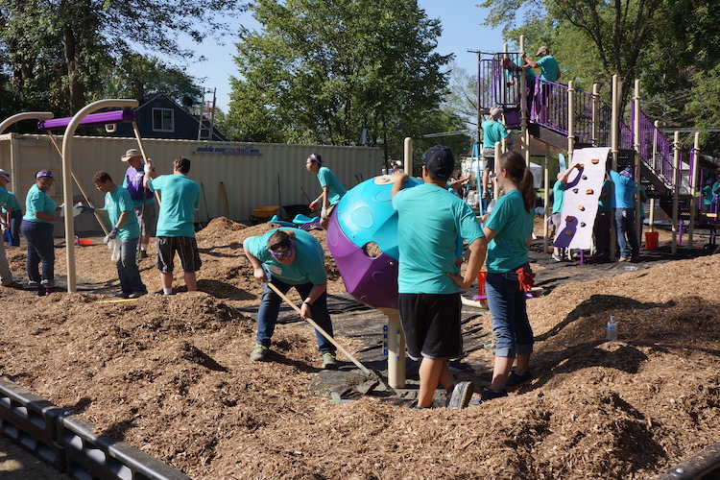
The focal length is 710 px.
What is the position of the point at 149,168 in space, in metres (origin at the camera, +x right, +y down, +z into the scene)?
(-2.64, -0.90, 8.86)

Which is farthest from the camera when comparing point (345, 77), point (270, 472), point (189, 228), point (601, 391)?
point (345, 77)

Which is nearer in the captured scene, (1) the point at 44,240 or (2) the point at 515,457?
(2) the point at 515,457

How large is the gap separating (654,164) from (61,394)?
14903 millimetres

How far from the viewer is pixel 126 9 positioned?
2444cm

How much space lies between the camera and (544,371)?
17.4 ft

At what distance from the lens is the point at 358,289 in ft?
16.6

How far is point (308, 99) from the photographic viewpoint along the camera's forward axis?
31422 mm

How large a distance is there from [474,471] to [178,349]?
2.82 m

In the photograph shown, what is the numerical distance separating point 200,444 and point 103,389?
3.82ft

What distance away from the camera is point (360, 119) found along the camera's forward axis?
32344mm

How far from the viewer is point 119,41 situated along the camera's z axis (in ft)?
81.9

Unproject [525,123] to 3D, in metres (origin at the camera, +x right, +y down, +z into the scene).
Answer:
(3.06, -2.15, 13.06)

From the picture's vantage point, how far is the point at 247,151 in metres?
19.8

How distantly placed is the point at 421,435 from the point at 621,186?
9.86 metres

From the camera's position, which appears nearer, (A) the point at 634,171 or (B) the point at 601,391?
(B) the point at 601,391

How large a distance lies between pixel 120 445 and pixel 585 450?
2.49 m

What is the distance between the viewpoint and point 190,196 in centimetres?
802

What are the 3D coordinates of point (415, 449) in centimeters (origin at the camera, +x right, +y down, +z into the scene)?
(28, 107, 363)

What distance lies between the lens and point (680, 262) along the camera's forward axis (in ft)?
28.7

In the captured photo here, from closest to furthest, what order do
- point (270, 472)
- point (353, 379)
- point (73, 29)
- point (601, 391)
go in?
point (270, 472) < point (601, 391) < point (353, 379) < point (73, 29)

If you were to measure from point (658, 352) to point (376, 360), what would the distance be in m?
2.39

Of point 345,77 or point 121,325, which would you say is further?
point 345,77
